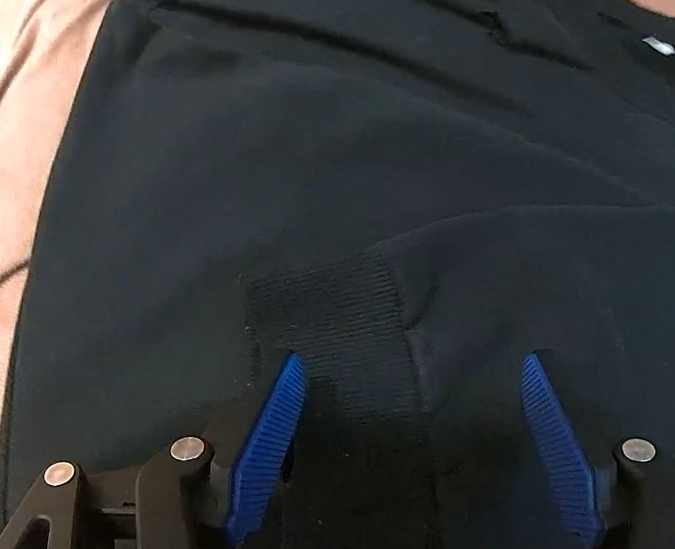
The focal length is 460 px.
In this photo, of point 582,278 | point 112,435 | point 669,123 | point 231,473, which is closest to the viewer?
point 231,473

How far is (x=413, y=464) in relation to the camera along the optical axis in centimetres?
13.7

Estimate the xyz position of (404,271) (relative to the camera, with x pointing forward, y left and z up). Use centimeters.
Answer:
(16.0, -2.3, 0.1)

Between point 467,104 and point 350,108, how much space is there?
0.053 metres

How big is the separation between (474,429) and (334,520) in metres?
0.054

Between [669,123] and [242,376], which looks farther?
[669,123]

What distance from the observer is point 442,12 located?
0.200 m

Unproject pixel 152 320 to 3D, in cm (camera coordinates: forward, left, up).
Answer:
(15.1, 6.4, -1.7)

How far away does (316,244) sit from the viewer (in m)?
0.164

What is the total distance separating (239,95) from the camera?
0.182m

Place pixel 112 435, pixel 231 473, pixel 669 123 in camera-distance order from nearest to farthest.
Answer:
pixel 231 473, pixel 112 435, pixel 669 123

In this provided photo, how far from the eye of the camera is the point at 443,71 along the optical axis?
0.629 ft

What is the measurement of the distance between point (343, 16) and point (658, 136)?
176 mm

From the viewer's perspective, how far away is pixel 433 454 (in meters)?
0.138

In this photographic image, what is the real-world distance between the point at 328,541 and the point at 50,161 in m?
0.191

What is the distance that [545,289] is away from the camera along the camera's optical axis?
0.160m

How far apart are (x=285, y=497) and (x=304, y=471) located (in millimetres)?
11

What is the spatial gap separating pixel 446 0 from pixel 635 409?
0.208 m

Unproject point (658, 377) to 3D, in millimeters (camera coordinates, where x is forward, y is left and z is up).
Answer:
(147, -124, -44)

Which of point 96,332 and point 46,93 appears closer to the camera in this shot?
point 96,332

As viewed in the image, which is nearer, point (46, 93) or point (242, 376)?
point (242, 376)

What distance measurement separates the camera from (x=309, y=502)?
13.3 cm

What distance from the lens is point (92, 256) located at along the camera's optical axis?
0.158 meters
